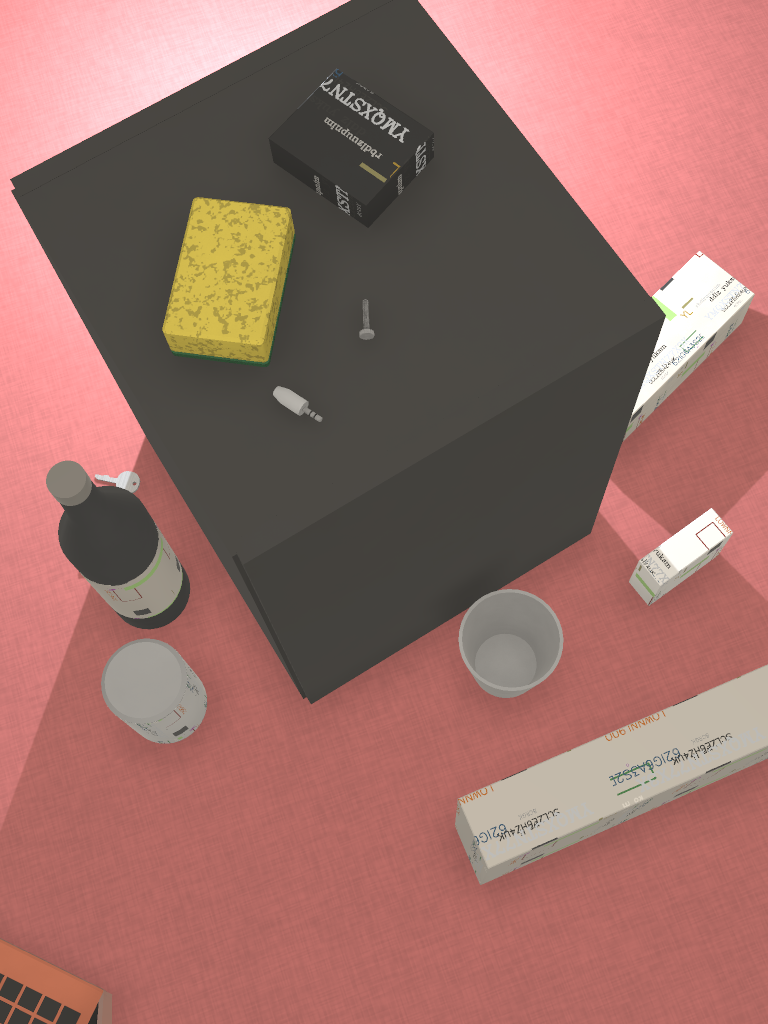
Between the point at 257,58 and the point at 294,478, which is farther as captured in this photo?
the point at 257,58

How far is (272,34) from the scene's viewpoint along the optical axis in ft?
4.790

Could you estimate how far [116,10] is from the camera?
148.0 centimetres

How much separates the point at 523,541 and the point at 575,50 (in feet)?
2.047

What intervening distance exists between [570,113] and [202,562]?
630 mm

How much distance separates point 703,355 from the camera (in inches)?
50.43

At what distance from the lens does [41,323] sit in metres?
1.350

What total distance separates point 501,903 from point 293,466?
0.522 metres

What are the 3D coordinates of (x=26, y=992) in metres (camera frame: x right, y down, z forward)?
(-0.308, 0.414, 1.119)

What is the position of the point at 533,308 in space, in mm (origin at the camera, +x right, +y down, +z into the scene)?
(97, -132, 840)

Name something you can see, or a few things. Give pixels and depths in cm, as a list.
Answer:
- bottle (118, 548): 104.7 cm
- box (352, 147): 85.2 cm

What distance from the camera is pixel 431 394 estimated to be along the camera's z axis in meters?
0.823

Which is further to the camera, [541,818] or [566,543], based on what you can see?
[566,543]

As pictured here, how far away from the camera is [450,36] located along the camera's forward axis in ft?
4.755

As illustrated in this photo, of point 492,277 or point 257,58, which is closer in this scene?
point 492,277

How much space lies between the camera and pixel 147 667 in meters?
1.110

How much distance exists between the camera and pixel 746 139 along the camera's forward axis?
1389mm

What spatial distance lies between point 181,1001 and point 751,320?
0.848 m
